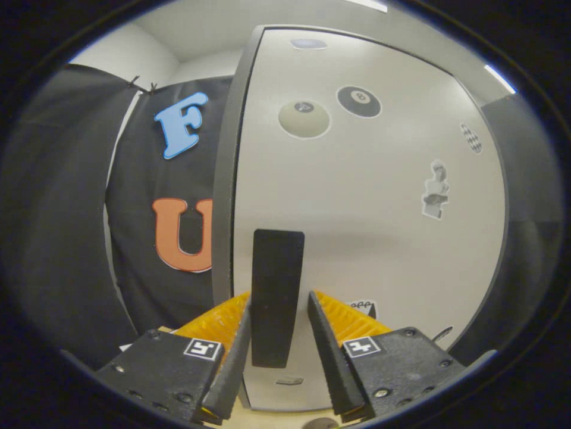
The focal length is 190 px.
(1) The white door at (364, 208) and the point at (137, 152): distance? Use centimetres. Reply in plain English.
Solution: Straight-line distance, the white door at (364, 208) to the point at (137, 152): 96.0 cm.
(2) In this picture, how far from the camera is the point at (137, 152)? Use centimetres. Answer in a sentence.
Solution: The point at (137, 152) appears at a camera distance of 66.0 cm.
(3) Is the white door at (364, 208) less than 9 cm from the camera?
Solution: No
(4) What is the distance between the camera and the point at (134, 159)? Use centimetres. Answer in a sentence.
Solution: The estimated depth of the point at (134, 159) from the camera is 65.6 cm.
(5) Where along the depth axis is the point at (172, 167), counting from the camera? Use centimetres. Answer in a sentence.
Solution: The point at (172, 167) has a depth from the camera of 66.6 cm.
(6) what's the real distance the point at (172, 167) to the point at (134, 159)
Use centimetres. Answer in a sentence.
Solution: distance from the point at (172, 167) to the point at (134, 159) is roughly 24.0 cm
